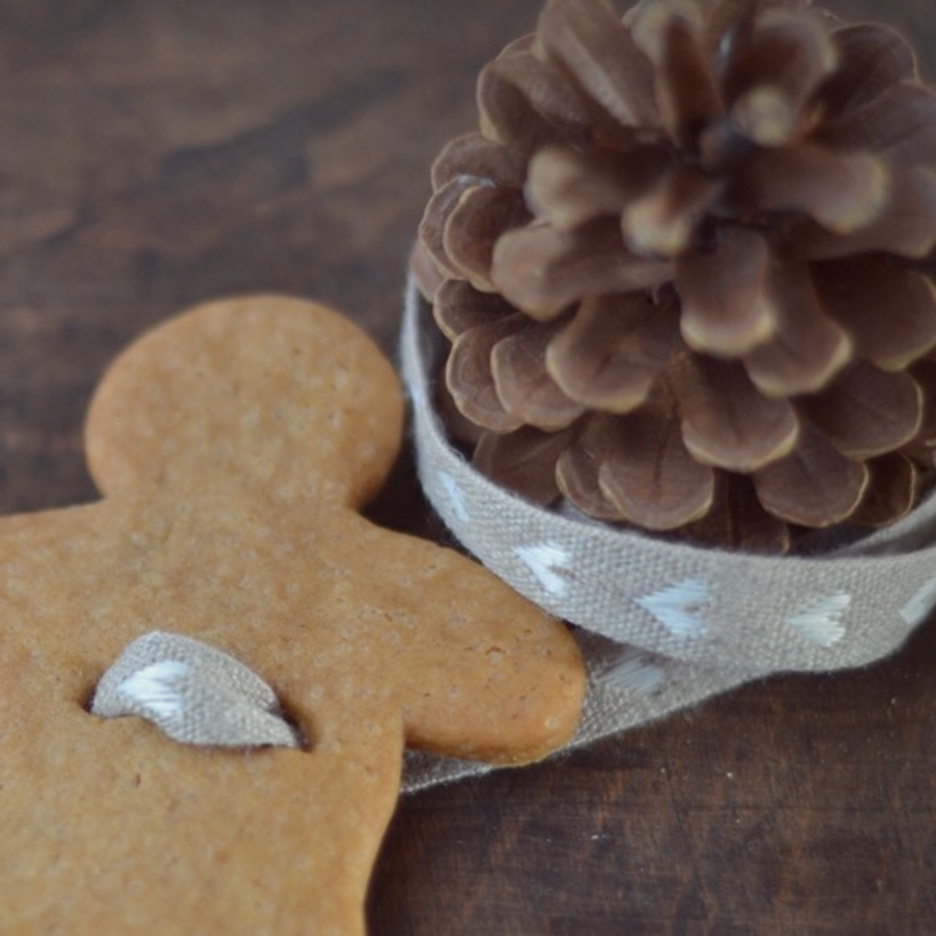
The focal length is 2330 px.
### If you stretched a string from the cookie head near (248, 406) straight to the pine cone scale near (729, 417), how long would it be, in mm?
71

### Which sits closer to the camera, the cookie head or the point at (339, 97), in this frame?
cookie head

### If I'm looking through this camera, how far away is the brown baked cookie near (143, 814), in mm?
273

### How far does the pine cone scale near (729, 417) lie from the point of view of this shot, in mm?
267

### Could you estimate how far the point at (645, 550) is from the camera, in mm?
276

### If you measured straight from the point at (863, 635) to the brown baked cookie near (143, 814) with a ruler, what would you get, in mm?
91

